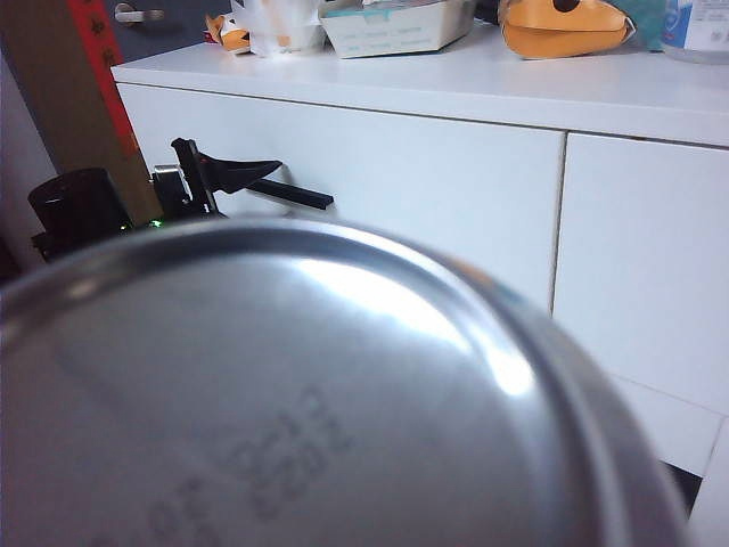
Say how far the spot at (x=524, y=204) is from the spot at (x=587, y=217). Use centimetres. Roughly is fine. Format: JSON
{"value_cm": 4}

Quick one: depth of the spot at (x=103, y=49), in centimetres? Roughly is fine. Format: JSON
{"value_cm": 172}

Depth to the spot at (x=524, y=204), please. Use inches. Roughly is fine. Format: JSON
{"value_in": 15}

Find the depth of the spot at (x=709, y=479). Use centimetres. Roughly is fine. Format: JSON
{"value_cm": 40}

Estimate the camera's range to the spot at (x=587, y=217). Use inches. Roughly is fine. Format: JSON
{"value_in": 14}

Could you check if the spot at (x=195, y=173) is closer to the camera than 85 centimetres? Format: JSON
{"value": true}

